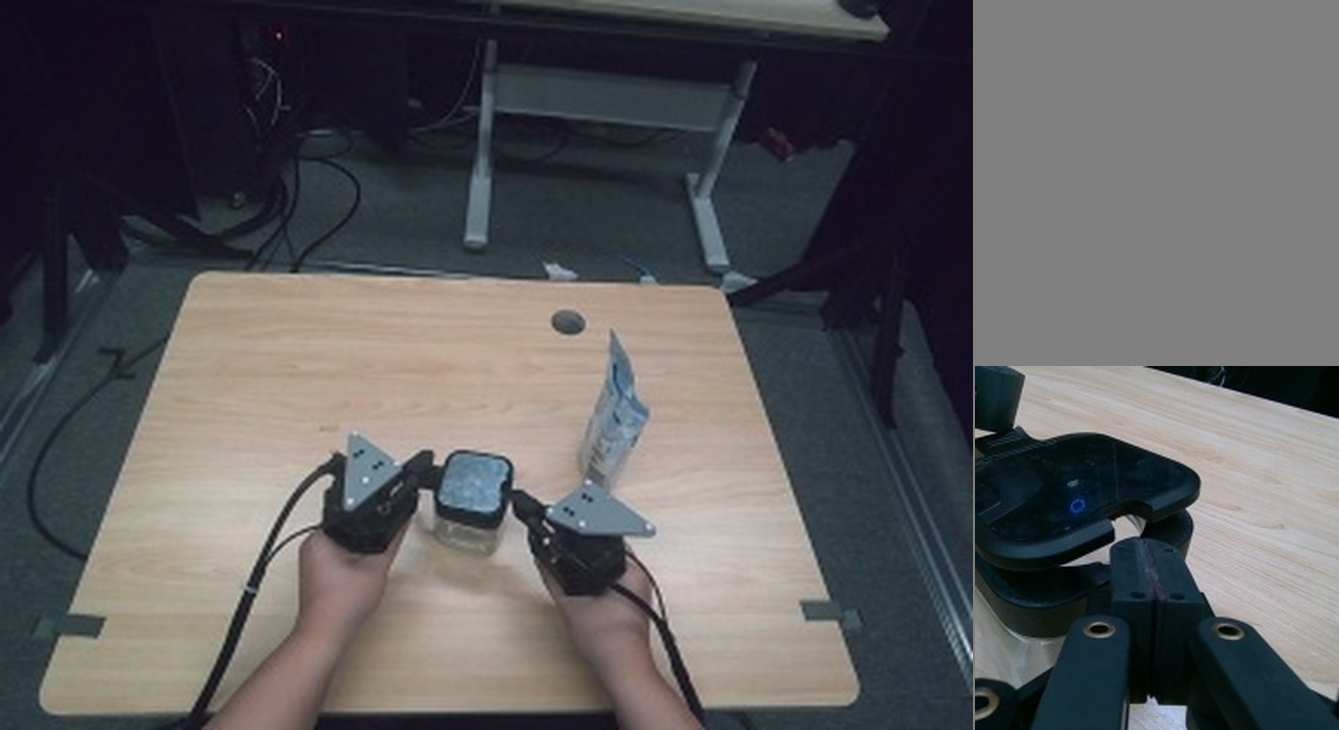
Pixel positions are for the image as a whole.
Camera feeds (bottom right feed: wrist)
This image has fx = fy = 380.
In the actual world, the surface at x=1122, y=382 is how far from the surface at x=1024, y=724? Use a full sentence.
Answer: The distance from the surface at x=1122, y=382 to the surface at x=1024, y=724 is 47.7 centimetres.
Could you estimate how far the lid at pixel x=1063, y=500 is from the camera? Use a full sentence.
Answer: The distance from the camera to the lid at pixel x=1063, y=500 is 12.0 centimetres.
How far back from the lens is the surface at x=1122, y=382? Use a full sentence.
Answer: The range from the camera to the surface at x=1122, y=382 is 47.3 centimetres.
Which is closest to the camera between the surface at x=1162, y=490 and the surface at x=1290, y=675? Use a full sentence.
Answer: In the depth comparison of the surface at x=1162, y=490 and the surface at x=1290, y=675, the closer one is the surface at x=1290, y=675.
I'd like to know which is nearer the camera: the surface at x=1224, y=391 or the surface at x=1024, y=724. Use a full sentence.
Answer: Comparing the surface at x=1224, y=391 and the surface at x=1024, y=724, the smaller distance from the camera belongs to the surface at x=1024, y=724.
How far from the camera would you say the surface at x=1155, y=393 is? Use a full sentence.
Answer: The camera depth at the surface at x=1155, y=393 is 45.5 centimetres.
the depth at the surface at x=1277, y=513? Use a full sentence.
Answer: Seen from the camera, the surface at x=1277, y=513 lies at a depth of 29.3 centimetres.
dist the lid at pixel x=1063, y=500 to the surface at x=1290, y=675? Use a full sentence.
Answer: A straight line from the lid at pixel x=1063, y=500 to the surface at x=1290, y=675 would be 8.5 centimetres long.
